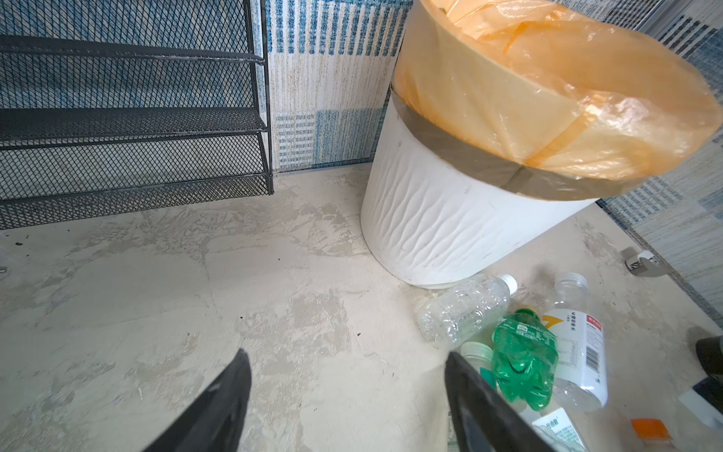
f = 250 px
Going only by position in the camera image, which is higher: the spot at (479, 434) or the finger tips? the finger tips
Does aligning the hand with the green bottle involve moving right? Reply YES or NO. YES
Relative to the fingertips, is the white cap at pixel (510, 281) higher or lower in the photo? higher
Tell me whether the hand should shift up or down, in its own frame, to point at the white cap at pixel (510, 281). down
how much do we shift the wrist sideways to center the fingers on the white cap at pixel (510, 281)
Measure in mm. 250 to the right
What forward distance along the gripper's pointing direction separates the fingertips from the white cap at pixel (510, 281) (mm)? 237
